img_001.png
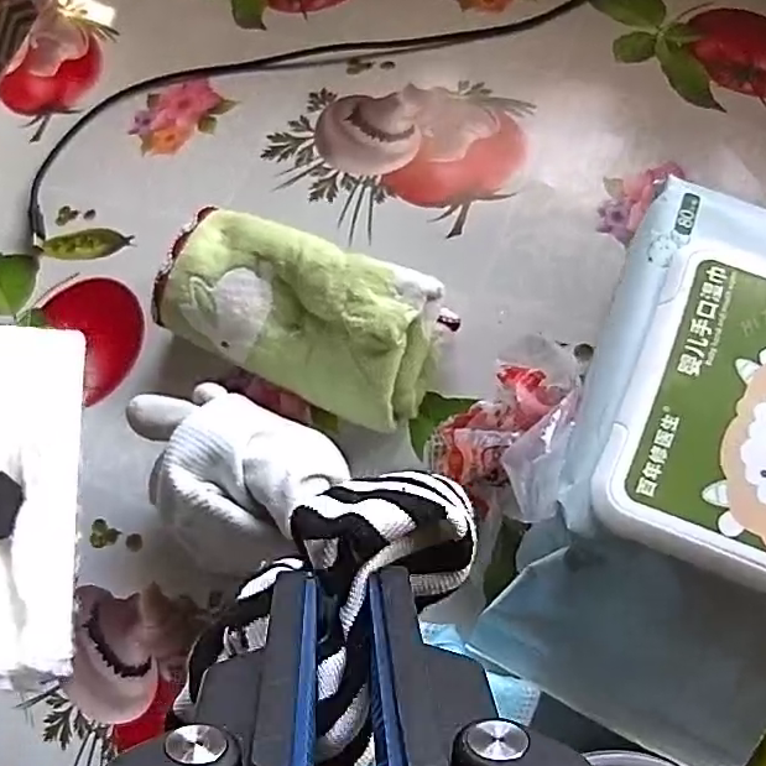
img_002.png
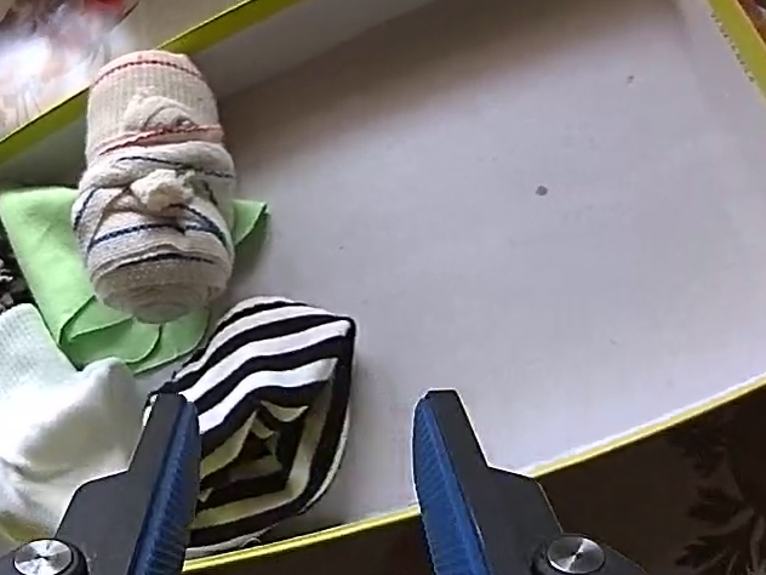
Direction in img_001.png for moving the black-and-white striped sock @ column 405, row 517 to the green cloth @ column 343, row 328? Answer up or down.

Up.

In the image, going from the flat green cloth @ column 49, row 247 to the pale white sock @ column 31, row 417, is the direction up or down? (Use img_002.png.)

Down.

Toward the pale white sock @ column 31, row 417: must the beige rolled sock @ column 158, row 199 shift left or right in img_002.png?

Left.

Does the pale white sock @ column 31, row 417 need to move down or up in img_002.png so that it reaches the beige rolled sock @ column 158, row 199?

Up.

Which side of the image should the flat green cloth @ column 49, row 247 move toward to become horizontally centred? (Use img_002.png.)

Right.

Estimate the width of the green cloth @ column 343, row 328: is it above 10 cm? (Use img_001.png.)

Nope.

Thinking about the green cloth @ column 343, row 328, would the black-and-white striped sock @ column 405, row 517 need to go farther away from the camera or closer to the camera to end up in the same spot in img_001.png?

Farther.

